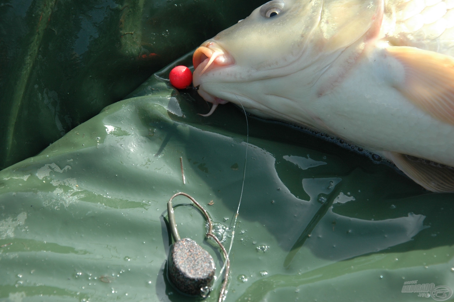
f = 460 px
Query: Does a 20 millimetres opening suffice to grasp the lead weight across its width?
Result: nope
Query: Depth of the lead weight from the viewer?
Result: The lead weight sits about 336 millimetres away.
